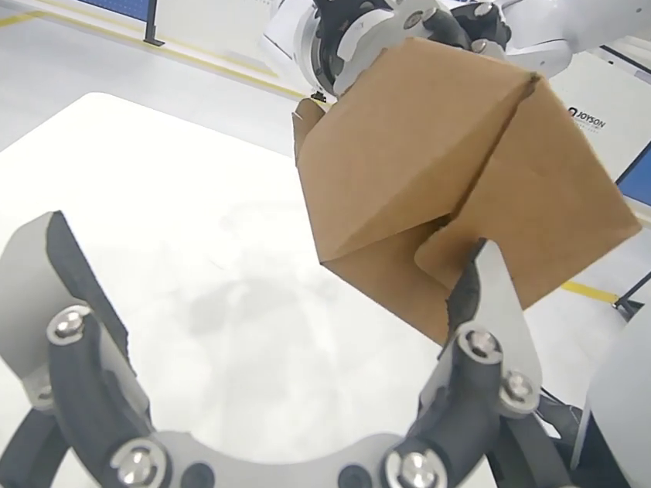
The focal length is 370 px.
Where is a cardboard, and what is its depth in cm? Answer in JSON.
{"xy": [447, 148], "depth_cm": 10.2}
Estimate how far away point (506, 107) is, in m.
0.096
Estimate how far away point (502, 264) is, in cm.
10.7
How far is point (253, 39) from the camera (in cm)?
290.1
